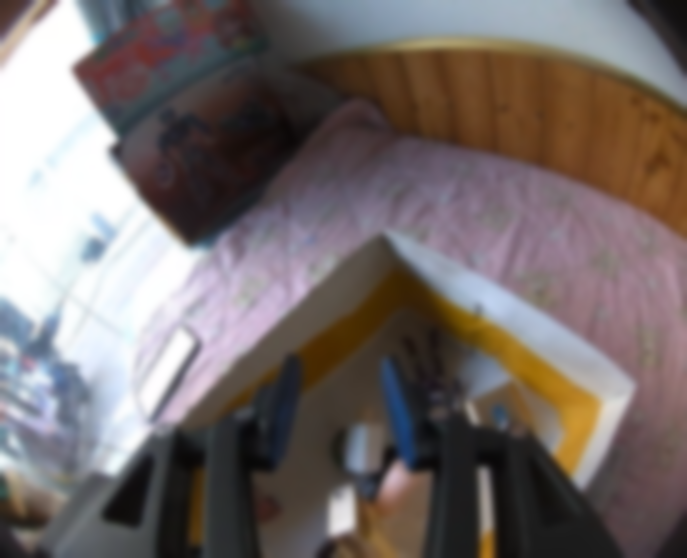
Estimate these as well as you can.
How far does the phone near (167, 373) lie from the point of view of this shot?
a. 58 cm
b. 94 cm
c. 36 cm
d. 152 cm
c.

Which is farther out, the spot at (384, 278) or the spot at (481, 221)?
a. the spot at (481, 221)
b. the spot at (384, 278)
a.

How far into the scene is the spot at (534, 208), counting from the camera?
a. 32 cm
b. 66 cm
a.

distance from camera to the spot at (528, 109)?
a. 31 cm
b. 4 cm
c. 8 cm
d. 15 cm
a.

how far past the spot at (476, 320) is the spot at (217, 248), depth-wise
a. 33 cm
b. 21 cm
a.

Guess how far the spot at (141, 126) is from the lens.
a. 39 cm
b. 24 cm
a.

